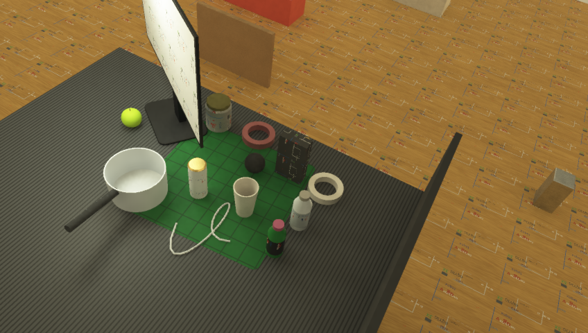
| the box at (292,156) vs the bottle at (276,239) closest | bottle |
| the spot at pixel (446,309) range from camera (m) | 2.1 |
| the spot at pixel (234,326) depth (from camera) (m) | 1.1 |
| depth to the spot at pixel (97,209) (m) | 1.2 |
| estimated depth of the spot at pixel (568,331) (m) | 2.1 |
